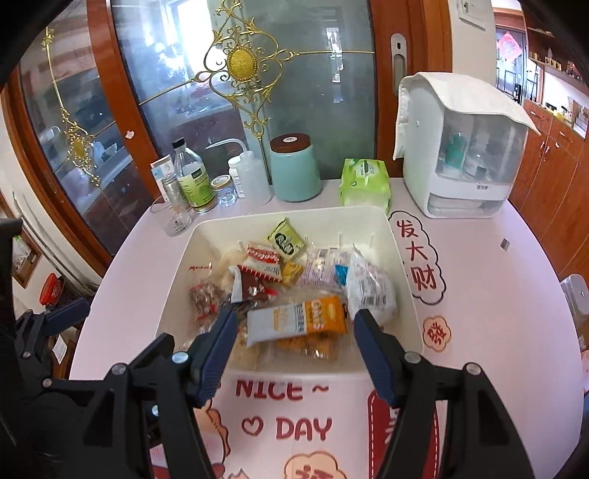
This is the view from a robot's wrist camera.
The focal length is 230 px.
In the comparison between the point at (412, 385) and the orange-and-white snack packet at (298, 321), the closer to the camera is the point at (412, 385).
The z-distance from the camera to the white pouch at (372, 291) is 9.9 in.
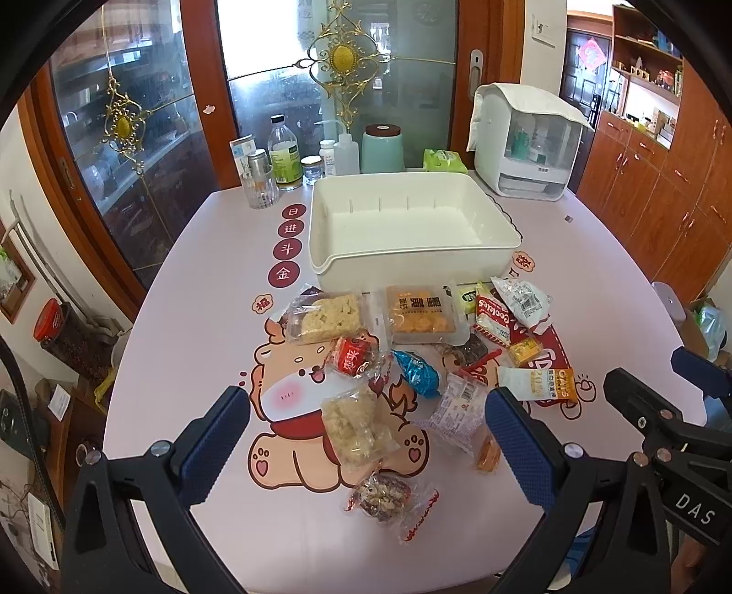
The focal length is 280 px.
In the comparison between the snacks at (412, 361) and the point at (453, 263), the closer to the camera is the snacks at (412, 361).
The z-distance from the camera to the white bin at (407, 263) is 14.8 in.
